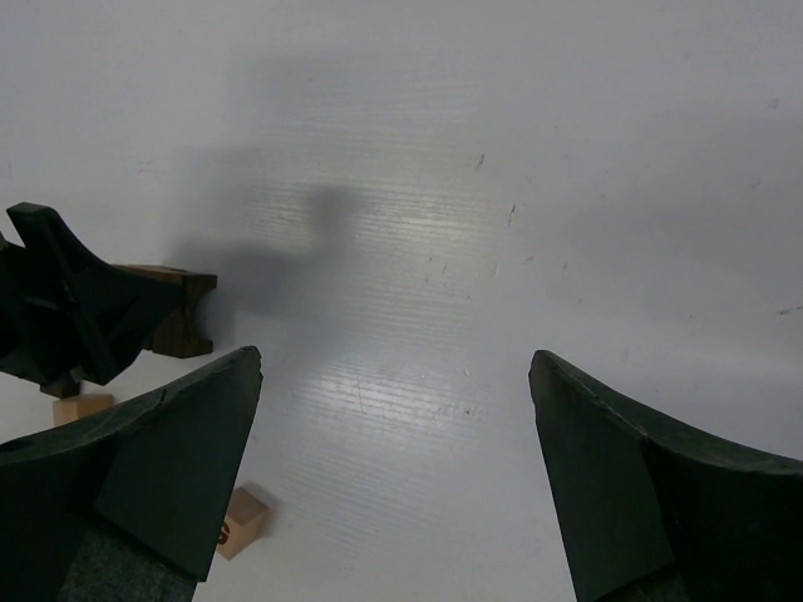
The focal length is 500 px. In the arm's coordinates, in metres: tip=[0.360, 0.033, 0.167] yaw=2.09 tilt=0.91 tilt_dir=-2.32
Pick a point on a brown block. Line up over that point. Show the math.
Brown block: at (246, 514)
Going straight down, the gripper lands at: (499, 325)
Offset right in the image ≈ -0.173 m
Offset up in the image ≈ -0.137 m
Image right, in the arm's axes = (cos(yaw), sin(yaw)) = (cos(2.09), sin(2.09)) = (-0.496, 0.868)
Image up, in the arm's axes = (-sin(yaw), cos(yaw)) = (-0.868, -0.496)
Move = offset right * image right + offset up * image up = -0.173 * (-0.496, 0.868) + (-0.137) * (-0.868, -0.496) = (0.205, -0.082) m
New position = tip + move = (0.360, 0.033) + (0.205, -0.082) = (0.565, -0.049) m
Length of the move = sqrt(0.205^2 + (-0.082)^2) = 0.221 m
Lined up before the move (within 0.02 m)? 0.221 >= 0.02, so no
